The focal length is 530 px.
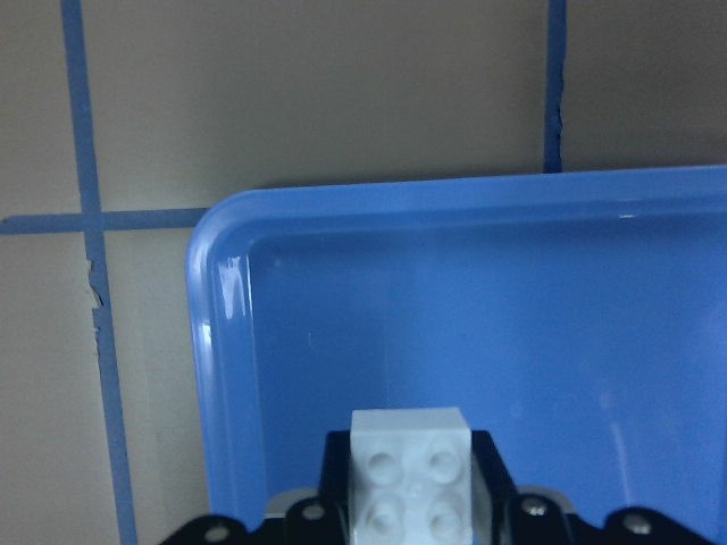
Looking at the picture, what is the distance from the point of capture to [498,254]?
0.283 meters

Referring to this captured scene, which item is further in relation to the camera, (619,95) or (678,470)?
(678,470)

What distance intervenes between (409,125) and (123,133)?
146mm

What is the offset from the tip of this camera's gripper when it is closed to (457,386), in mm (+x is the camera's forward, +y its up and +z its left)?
(134, -5, -38)

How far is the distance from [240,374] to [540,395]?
0.166 meters

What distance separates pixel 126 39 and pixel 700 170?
0.286 m

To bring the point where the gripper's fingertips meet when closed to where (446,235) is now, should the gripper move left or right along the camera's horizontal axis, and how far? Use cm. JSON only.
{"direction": "right", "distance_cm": 3.0}

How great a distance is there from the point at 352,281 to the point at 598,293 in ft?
0.442

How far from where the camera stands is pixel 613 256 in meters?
0.286

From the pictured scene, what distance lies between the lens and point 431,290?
0.935 ft

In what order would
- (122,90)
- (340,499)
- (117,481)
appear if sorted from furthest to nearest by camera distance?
(117,481)
(122,90)
(340,499)

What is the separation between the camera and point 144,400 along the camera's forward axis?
0.290m

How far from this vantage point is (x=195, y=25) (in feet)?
0.853

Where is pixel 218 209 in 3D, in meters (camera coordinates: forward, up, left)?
(0.245, 0.030, 0.069)

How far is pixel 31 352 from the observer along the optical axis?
28.3cm

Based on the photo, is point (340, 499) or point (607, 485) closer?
point (340, 499)

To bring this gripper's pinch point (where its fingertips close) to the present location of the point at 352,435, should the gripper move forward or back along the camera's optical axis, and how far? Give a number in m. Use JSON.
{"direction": "back", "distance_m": 0.019}

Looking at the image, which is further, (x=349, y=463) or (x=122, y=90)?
(x=122, y=90)

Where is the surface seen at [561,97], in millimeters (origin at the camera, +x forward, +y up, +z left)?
(272, 92, -101)

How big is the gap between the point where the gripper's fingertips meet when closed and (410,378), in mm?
133

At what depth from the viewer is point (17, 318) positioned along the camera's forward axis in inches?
11.02

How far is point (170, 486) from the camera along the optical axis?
29.9cm

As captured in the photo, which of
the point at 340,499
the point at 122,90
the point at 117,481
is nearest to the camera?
the point at 340,499

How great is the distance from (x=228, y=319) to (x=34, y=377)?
0.389ft

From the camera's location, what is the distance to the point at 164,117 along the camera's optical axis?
266mm

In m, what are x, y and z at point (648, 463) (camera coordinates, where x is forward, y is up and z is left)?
(0.307, -0.111, -0.164)

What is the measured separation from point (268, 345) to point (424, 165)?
127 millimetres
